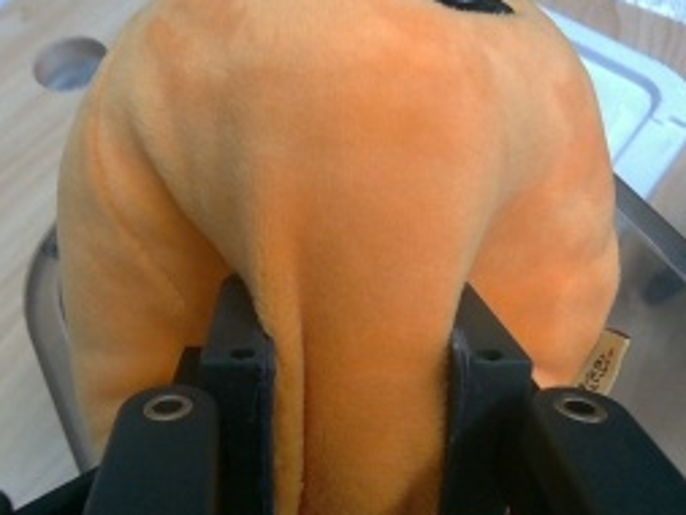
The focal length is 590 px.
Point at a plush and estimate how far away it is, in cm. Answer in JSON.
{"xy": [337, 136], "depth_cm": 8.0}
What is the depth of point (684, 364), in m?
0.276
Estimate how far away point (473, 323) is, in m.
0.087
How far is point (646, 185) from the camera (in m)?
0.323
